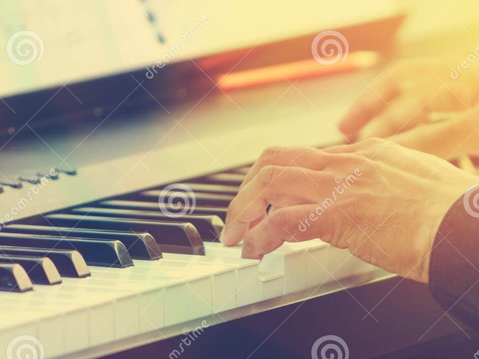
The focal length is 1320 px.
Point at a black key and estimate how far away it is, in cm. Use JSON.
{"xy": [154, 229], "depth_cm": 62.8}
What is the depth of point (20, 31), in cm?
67.6
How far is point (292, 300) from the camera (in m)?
0.63
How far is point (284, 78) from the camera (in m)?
0.75
